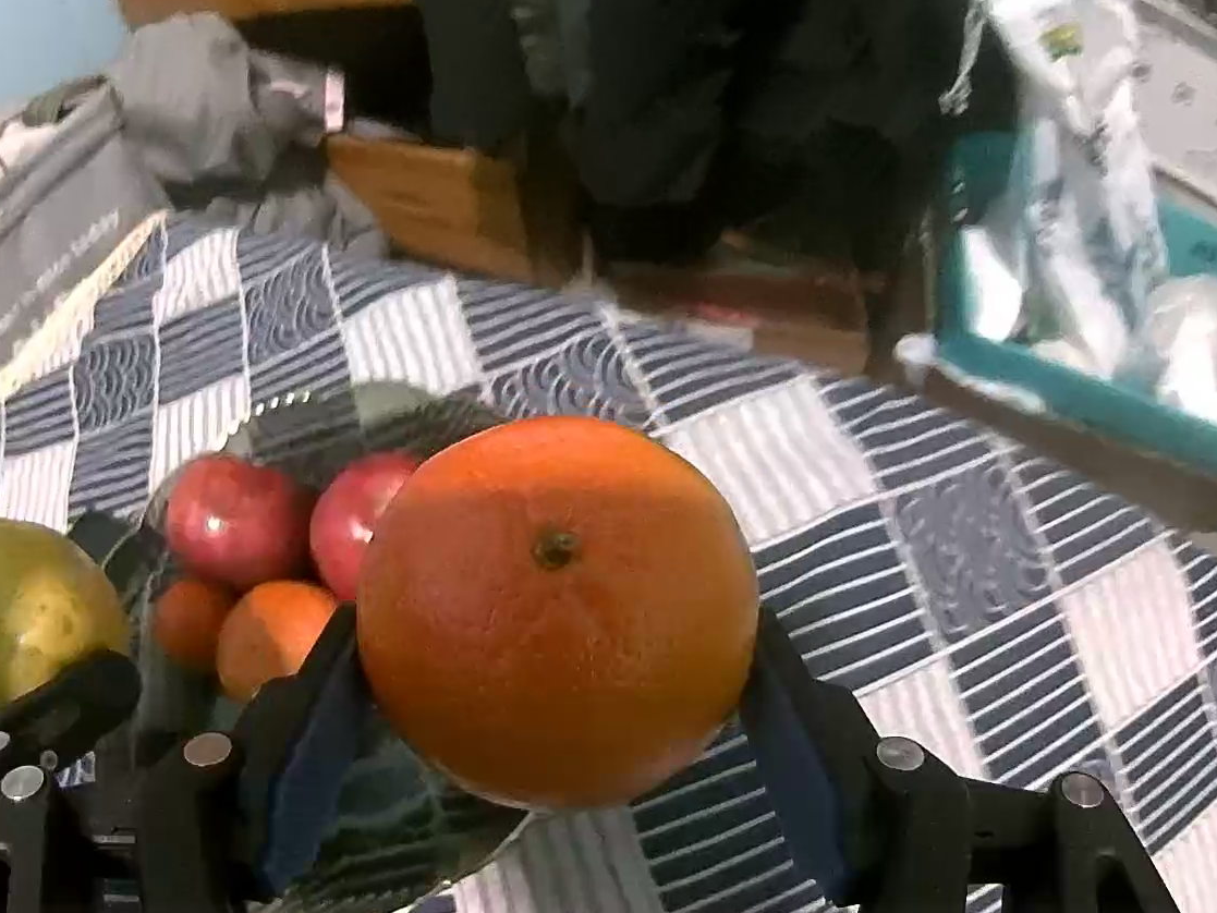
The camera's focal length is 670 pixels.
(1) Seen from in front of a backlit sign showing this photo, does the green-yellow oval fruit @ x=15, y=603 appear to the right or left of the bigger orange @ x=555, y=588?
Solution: left
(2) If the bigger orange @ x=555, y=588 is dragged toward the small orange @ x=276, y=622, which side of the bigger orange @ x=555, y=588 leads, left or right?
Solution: left
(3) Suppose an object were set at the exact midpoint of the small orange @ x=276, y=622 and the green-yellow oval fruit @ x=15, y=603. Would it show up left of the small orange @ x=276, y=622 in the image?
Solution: yes
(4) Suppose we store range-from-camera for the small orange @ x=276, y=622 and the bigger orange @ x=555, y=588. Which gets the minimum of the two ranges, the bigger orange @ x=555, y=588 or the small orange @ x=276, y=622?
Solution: the bigger orange
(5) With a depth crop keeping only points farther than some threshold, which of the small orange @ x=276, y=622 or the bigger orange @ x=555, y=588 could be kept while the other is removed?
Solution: the small orange
